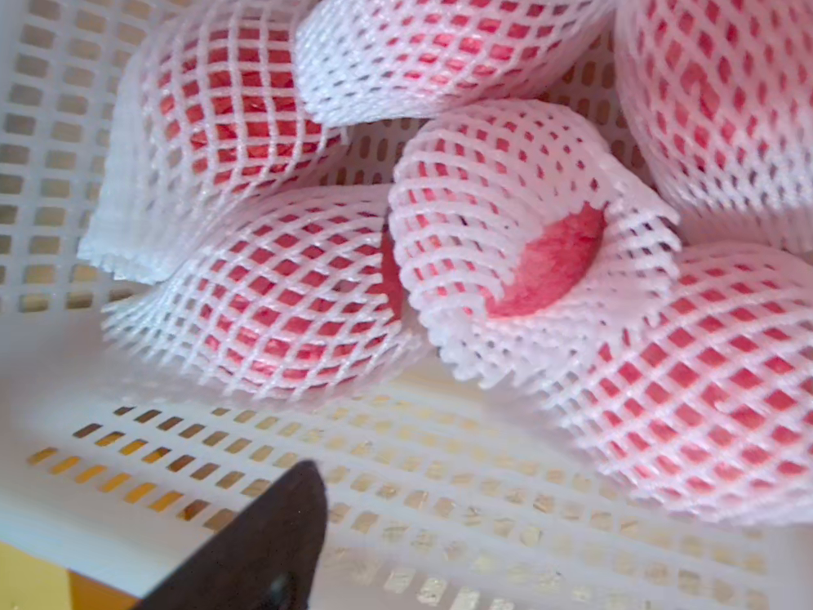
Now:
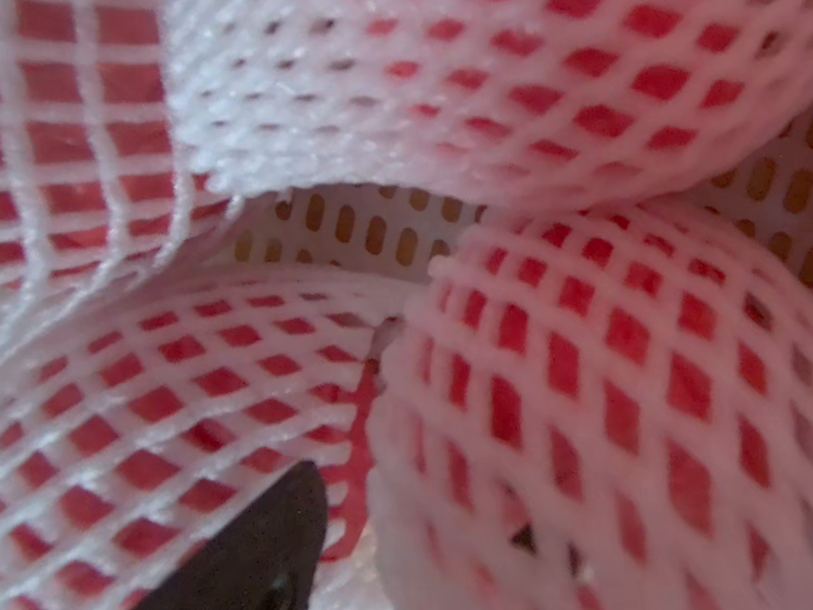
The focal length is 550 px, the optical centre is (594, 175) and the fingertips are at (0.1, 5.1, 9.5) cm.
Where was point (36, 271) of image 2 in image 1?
[239, 166]
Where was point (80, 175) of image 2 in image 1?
[260, 118]
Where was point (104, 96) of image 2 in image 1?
[270, 84]
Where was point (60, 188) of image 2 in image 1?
[252, 124]
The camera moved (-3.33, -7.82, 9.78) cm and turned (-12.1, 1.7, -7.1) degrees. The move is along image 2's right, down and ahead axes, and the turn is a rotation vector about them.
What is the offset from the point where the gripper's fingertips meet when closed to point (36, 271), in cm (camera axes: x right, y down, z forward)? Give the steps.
In image 1: (239, 166)
Lens distortion: small
Without the rotation = (239, 166) rotated by (12.1, -1.7, 7.1) degrees = (214, -2)
Shift in y = -2 - 271 = -273 px
Pixels from centre = -2 - 175 = -177 px
Depth = (focal length × move down - pixels from centre × move ahead) / shift = (550 × (-7.82) - (-177) × 9.78) / (-273) = (-4301 - (-1731.06)) / (-273) = -2569.94 / (-273) = 9.4 cm
Right of the camera ≈ -9.6 cm
Down from the camera ≈ 1.5 cm
From the fingertips = (right, down, depth) - fingertips = (-9.6, 1.5, 9.4) - (0.1, 5.1, 9.5) = (-9.7, -3.6, -0.1) cm
Between the fingers? no
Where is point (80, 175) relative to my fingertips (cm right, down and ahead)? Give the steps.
In image 1: (260, 118)
Lens distortion: small
Without the rotation = (260, 118) rotated by (12.1, -1.7, 7.1) degrees = (236, -52)
Shift in y = -52 - 175 = -227 px
Pixels from centre = -52 - 175 = -227 px
Depth = (focal length × move down - pixels from centre × move ahead) / shift = (550 × (-7.82) - (-227) × 9.78) / (-227) = (-4301 - (-2220.06)) / (-227) = -2080.94 / (-227) = 9.2 cm
Right of the camera = (x - centre x) × depth / focal length = (80 - 594) × 9.2 / 550 = -8.6 cm
Down from the camera = (y - centre y) × depth / focal length = (175 - 175) × 9.2 / 550 = 0.0 cm
From the fingertips = (right, down, depth) - fingertips = (-8.6, 0.0, 9.2) - (0.1, 5.1, 9.5) = (-8.7, -5.1, -0.3) cm
Between the fingers? no
